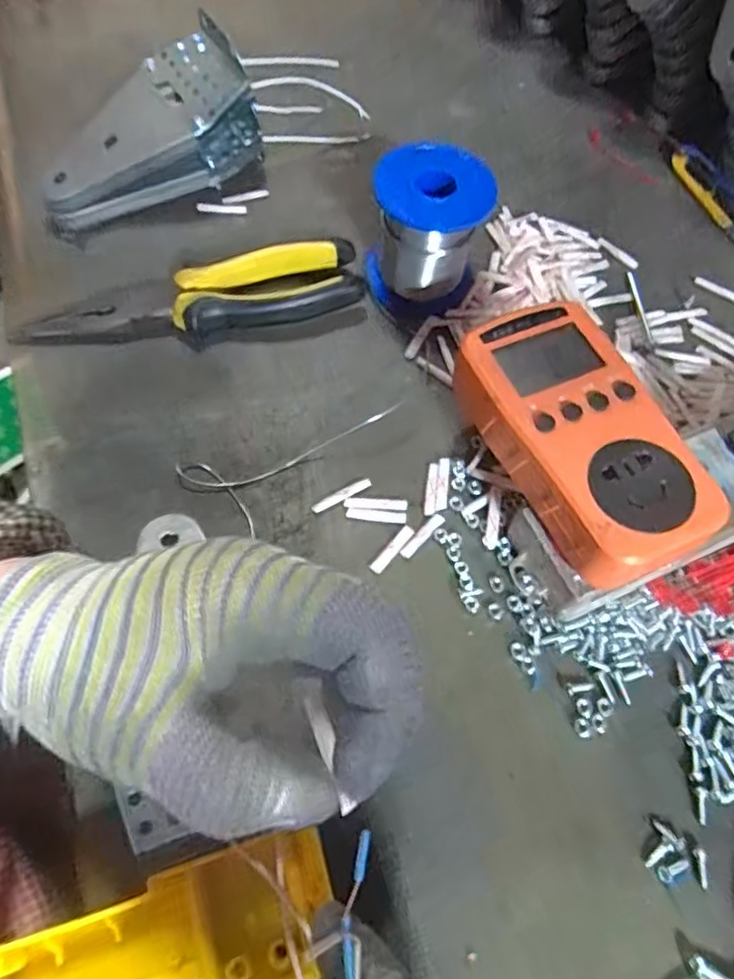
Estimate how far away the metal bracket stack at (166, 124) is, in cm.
36.6
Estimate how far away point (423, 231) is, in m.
0.306
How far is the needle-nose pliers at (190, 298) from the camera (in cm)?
33.5
